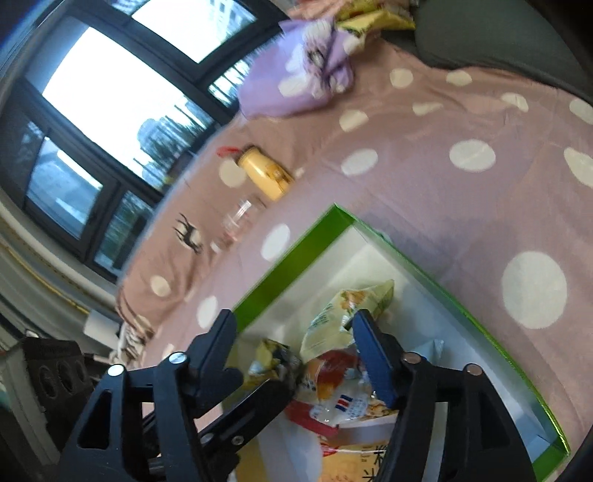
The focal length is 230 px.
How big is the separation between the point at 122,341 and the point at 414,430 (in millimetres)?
921

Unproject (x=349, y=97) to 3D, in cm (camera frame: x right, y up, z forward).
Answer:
(12.5, 36.2, 42.9)

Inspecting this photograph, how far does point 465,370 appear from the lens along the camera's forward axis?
61 millimetres

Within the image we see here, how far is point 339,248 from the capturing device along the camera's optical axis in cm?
23.9

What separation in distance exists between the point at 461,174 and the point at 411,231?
4.02 inches

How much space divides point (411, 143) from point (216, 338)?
35.9 cm

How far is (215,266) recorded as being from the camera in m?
0.517

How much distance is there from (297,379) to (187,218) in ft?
1.608

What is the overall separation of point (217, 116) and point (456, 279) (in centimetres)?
117.4

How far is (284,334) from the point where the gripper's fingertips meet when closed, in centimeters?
14.8

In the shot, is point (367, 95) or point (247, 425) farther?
point (367, 95)

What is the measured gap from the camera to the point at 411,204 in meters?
0.238

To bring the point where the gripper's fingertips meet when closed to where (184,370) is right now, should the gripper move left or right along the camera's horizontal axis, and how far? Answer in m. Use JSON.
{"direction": "left", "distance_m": 0.040}

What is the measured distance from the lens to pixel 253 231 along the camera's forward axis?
0.478m

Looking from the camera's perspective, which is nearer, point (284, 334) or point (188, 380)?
point (188, 380)

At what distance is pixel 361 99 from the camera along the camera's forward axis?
43.3cm

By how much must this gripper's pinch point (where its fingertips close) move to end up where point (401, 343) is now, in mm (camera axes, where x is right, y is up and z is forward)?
(88, -39, 38)

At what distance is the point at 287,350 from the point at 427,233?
0.185 m

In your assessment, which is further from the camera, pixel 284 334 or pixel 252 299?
pixel 284 334

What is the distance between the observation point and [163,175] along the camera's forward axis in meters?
1.057

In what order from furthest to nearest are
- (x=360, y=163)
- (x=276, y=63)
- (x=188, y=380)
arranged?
(x=276, y=63)
(x=360, y=163)
(x=188, y=380)

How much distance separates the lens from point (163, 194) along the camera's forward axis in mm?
1078

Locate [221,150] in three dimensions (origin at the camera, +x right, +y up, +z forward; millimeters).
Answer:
(-168, 236, 468)

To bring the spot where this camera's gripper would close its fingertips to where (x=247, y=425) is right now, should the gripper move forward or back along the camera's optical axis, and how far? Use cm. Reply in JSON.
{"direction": "back", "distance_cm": 4.8}

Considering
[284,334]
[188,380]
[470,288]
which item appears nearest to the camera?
[188,380]

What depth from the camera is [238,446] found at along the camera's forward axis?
0.074 meters

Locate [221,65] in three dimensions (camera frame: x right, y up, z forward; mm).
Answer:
(-362, 927, 793)
